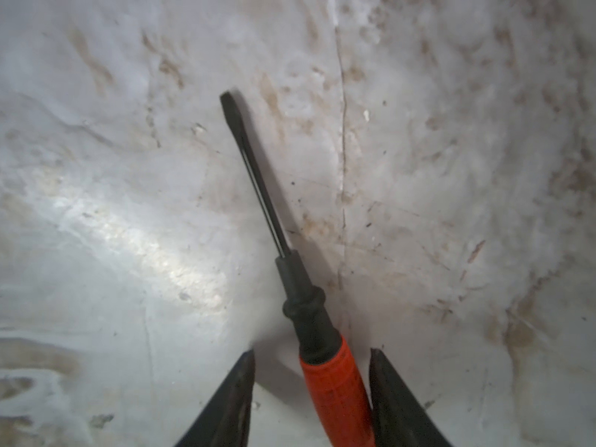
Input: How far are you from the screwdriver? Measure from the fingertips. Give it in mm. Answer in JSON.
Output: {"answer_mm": 16}
